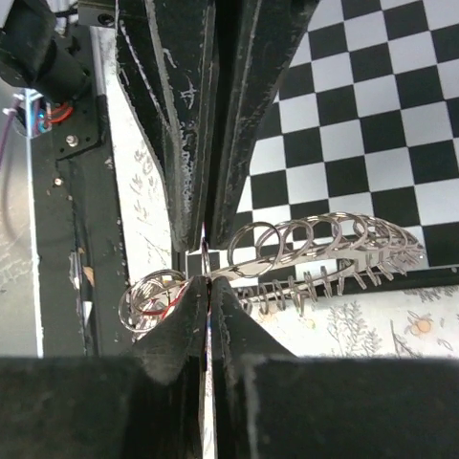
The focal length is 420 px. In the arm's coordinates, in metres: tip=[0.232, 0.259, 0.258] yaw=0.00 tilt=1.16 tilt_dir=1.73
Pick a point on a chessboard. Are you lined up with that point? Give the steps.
Chessboard: at (392, 143)
Going straight down, the gripper lands at: (310, 318)
Offset right in the image ~ 0.084 m
Offset up in the image ~ 0.148 m
Image right, in the arm's axes = (cos(yaw), sin(yaw)) = (cos(0.00), sin(0.00)) = (1.000, 0.000)
Image up, in the arm's axes = (-sin(yaw), cos(yaw)) = (0.000, 1.000)
Move = offset right * image right + offset up * image up = 0.084 * (1.000, 0.000) + 0.148 * (0.000, 1.000) = (0.084, 0.148) m
New position = tip + move = (0.232, 0.259) + (0.084, 0.148) = (0.316, 0.407) m
Length of the move = sqrt(0.084**2 + 0.148**2) = 0.170 m
Lined up (within 0.02 m)? 0.170 >= 0.02, so no
